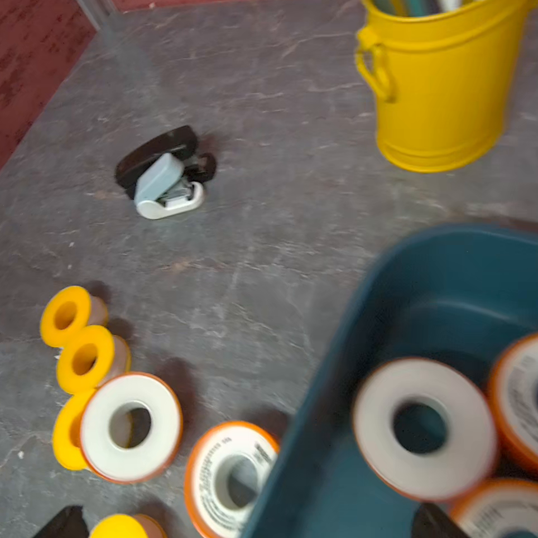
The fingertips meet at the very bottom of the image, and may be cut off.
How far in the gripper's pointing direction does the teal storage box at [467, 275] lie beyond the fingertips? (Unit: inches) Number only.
5.7

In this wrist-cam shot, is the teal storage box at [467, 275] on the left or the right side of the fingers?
right

